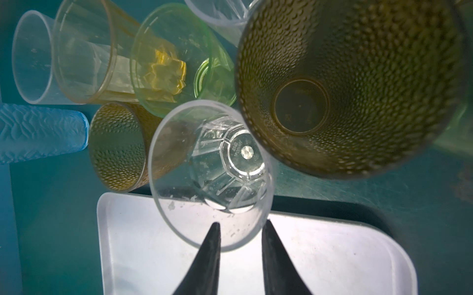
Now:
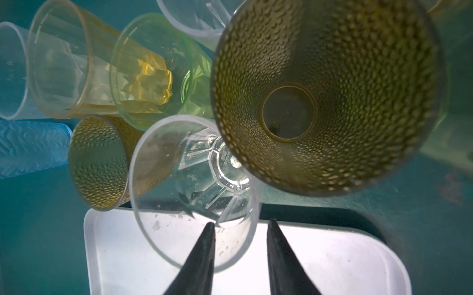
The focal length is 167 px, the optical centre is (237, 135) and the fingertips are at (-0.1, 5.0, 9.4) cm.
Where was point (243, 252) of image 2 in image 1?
[254, 235]
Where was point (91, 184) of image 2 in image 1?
[108, 168]
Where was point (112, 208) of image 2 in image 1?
[127, 191]
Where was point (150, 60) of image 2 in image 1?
[166, 50]
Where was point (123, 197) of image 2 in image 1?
[139, 180]
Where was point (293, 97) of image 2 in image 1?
[305, 91]
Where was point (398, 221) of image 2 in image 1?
[407, 217]
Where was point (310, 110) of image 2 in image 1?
[321, 104]
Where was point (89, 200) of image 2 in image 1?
[107, 182]
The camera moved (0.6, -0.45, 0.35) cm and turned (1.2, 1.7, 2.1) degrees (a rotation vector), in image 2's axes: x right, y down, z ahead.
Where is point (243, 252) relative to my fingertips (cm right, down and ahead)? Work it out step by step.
Same point in image 1: (254, 235)
Lens distortion: small
With the camera's turn undone = (254, 235) rotated by (-1.2, -1.7, -2.1) degrees = (253, 239)
Disparity in y = 239 - 252 = -13 px
Pixels from centre = 239 - 135 = 104 px
Depth = (focal length * move down - pixels from centre * move ahead) / disparity = (167 * (-0.45) - 104 * 0.35) / (-13) = (-75.15 - 36.4) / (-13) = -111.55 / (-13) = 8.6 cm
Right of the camera ≈ 0.3 cm
Down from the camera ≈ 5.7 cm
From the fingertips = (right, down, depth) - fingertips = (0.3, 5.7, 8.6) - (-0.1, 5.0, 9.4) = (0.4, 0.7, -0.8) cm
Would closing now pinch that exact spot? yes
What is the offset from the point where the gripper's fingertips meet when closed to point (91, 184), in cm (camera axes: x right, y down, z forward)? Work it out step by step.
Same point in image 1: (108, 168)
Lens distortion: small
With the camera's turn undone = (108, 168) rotated by (-1.2, -1.7, -2.1) degrees = (101, 177)
Disparity in x = 101 - 91 = 10 px
Pixels from centre = 101 - 237 = -136 px
Depth = (focal length * move right - pixels from centre * move ahead) / disparity = (167 * 0.6 - (-136) * 0.35) / 10 = (100.2 - (-47.6)) / 10 = 147.8 / 10 = 14.8 cm
Right of the camera ≈ -13.0 cm
Down from the camera ≈ 4.1 cm
From the fingertips = (right, down, depth) - fingertips = (-13.0, 4.1, 14.8) - (-0.1, 5.0, 9.4) = (-12.9, -0.9, 5.4) cm
Would closing now pinch that exact spot? no
